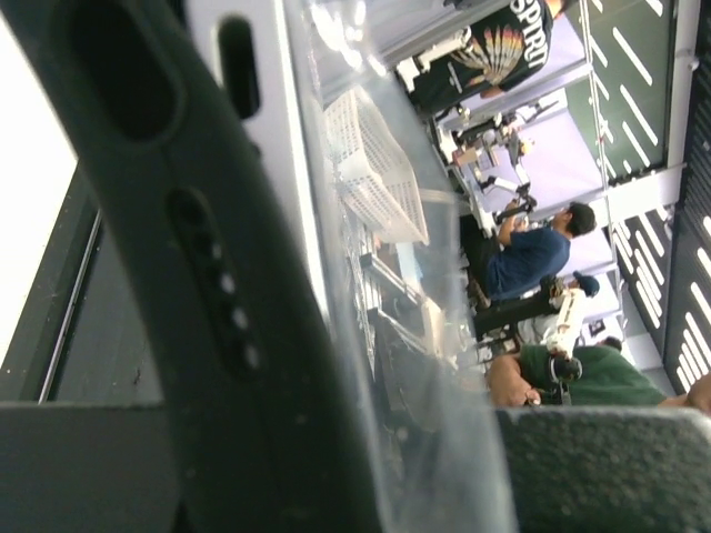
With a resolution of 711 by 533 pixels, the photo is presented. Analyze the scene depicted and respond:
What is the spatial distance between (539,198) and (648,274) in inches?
46.03

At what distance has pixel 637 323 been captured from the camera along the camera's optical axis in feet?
12.04

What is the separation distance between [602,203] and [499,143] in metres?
1.26

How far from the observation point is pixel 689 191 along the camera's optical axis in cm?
365.0

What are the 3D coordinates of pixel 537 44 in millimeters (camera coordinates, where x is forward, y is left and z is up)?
(1935, -801, 1024)

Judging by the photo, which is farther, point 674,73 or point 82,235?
point 674,73

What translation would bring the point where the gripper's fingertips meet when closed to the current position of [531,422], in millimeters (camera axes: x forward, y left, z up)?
(-116, -15, 6)

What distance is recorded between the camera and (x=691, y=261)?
137.25 inches

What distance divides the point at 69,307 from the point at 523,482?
0.40 meters

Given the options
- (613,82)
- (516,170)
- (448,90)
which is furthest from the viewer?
(613,82)

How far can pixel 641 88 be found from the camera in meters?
3.80

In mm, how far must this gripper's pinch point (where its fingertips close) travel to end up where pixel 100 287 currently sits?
311

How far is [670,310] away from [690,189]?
3.416 ft

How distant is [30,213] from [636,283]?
4.32 meters

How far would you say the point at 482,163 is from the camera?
3533 millimetres

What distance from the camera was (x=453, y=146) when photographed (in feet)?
8.72

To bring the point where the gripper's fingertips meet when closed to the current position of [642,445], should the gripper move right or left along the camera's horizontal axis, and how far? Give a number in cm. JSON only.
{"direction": "right", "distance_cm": 2.3}

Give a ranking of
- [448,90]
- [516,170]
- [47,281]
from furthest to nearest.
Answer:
[516,170] → [448,90] → [47,281]

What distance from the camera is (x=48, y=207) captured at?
1.164 feet

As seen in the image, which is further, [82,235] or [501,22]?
[501,22]

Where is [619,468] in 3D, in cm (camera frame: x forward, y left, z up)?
(3.1, -1.9, -1.4)

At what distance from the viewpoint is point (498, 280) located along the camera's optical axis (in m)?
2.92

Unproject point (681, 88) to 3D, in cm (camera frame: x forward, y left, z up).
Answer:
(375.2, -281.1, 161.1)

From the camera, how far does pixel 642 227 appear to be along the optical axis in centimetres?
381.2

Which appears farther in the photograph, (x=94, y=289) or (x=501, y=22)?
(x=501, y=22)

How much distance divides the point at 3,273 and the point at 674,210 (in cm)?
458.9

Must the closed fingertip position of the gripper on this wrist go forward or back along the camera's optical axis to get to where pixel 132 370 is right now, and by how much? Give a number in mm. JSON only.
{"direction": "forward", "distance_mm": 221}
